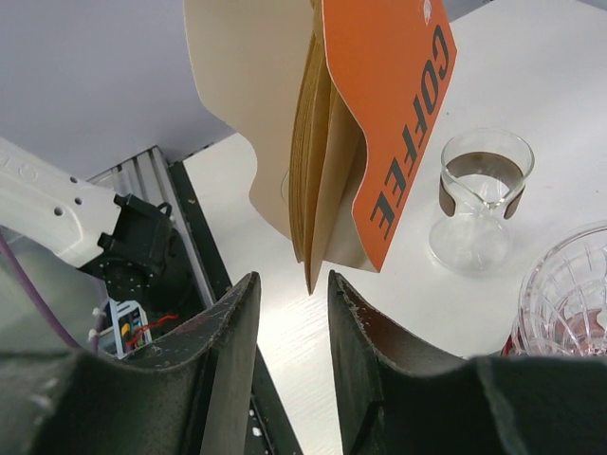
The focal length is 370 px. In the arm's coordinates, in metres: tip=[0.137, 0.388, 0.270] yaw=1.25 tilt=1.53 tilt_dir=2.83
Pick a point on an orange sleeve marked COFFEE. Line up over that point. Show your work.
Orange sleeve marked COFFEE: pixel (390, 114)
Where the gripper would land: (359, 414)
Gap right in the image ≈ 0.046 m
Gap up in the image ≈ 0.044 m
Image right, in the arm's axes = (cos(yaw), sin(yaw)) = (cos(1.25), sin(1.25)) = (0.315, 0.949)
Image up, in the arm's axes = (-sin(yaw), cos(yaw)) = (-0.949, 0.315)
Move = gap right · image right + gap up · image up = 0.046 · (0.315, 0.949) + 0.044 · (-0.949, 0.315) = (-0.027, 0.058) m
New position = tip + move = (0.137, 0.388) + (-0.027, 0.058) = (0.110, 0.446) m
Length of the move = √((-0.027)² + 0.058²) = 0.064 m
Already lined up (within 0.02 m)? 0.064 ≥ 0.02, so no
